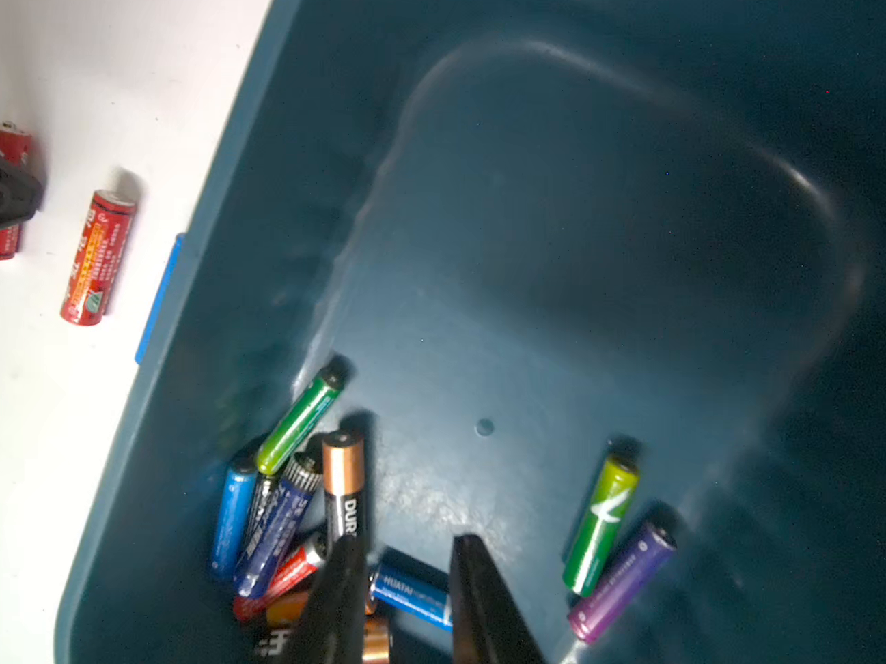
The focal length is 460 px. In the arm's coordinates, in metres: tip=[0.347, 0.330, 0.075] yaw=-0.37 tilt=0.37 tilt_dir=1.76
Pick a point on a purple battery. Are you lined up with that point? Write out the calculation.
Purple battery: at (622, 582)
Where the gripper would land: (436, 429)
Error right in the image ≈ 0.060 m
Error up in the image ≈ -0.040 m
Image right, in the arm's axes = (cos(yaw), sin(yaw)) = (cos(-0.37), sin(-0.37)) = (0.932, -0.362)
Image up, in the arm's axes = (-sin(yaw), cos(yaw)) = (0.362, 0.932)
Move = error right × image right + error up × image up = 0.060 × (0.932, -0.362) + (-0.040) × (0.362, 0.932) = (0.041, -0.059) m
Target = tip + move = (0.347, 0.330) + (0.041, -0.059) = (0.388, 0.271) m
Distance to move = √(0.041² + (-0.059)²) = 0.072 m
Lined up (within 0.02 m)? 0.072 ≥ 0.02, so no
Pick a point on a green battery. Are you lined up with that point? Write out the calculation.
Green battery: at (600, 522)
Where the gripper would land: (436, 429)
Error right in the image ≈ 0.053 m
Error up in the image ≈ -0.020 m
Image right, in the arm's axes = (cos(yaw), sin(yaw)) = (cos(-0.37), sin(-0.37)) = (0.932, -0.362)
Image up, in the arm's axes = (-sin(yaw), cos(yaw)) = (0.362, 0.932)
Move = error right × image right + error up × image up = 0.053 × (0.932, -0.362) + (-0.020) × (0.362, 0.932) = (0.042, -0.038) m
Target = tip + move = (0.347, 0.330) + (0.042, -0.038) = (0.389, 0.292) m
Distance to move = √(0.042² + (-0.038)²) = 0.057 m
Lined up (within 0.02 m)? 0.057 ≥ 0.02, so no
